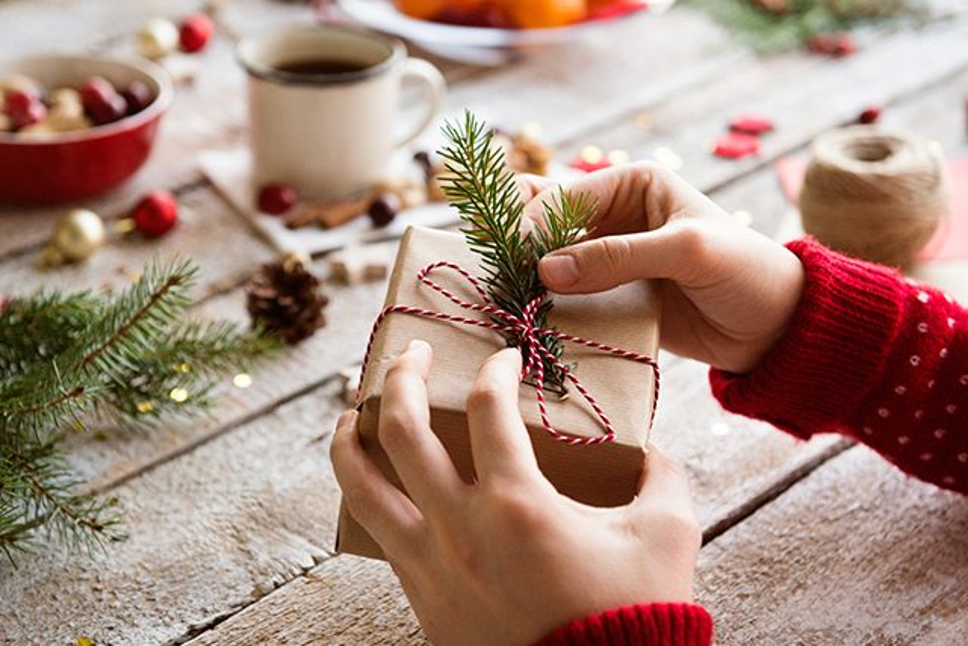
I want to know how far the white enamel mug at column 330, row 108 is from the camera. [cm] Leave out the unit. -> 94.0
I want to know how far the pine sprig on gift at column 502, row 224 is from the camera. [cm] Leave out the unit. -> 68.0
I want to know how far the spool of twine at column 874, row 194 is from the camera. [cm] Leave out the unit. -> 87.5
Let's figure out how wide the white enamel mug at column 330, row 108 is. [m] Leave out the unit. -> 0.091
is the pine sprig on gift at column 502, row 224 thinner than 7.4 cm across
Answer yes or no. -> Yes
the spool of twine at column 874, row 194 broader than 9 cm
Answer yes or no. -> No
